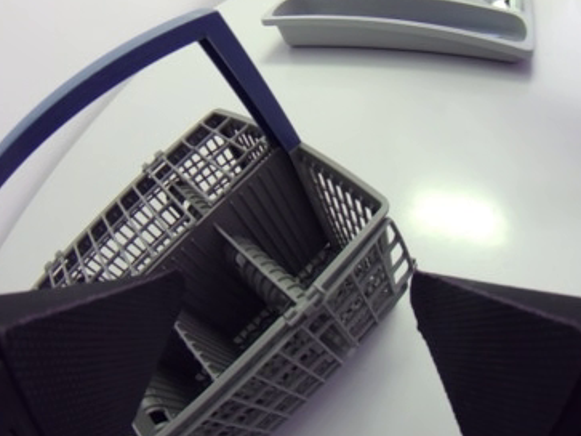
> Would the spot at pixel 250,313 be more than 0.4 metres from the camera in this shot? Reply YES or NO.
NO
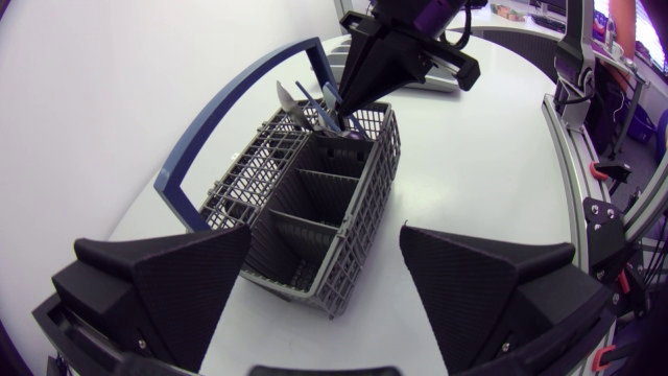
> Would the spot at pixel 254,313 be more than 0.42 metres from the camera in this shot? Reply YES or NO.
NO
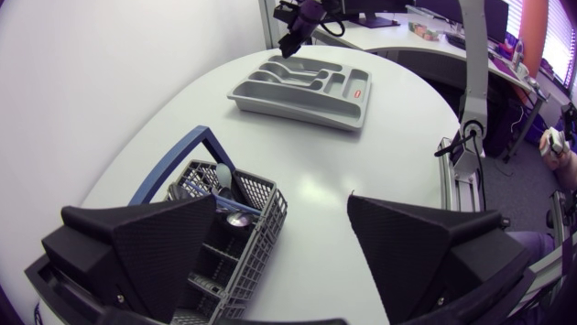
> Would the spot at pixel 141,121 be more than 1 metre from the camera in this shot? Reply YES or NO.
NO
